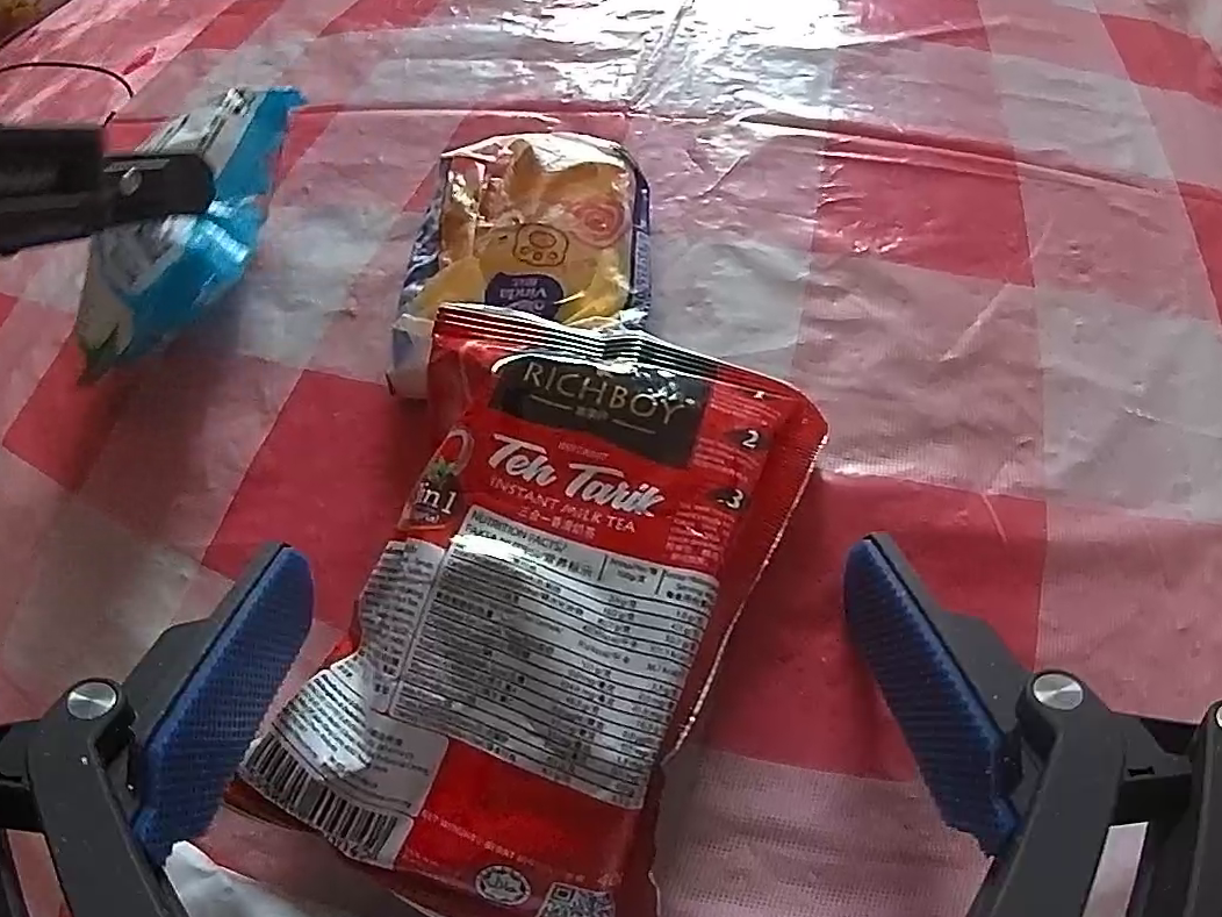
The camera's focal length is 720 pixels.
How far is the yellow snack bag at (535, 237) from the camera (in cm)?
17.4
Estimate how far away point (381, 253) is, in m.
0.19
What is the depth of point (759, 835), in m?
0.09
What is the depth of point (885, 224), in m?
0.17
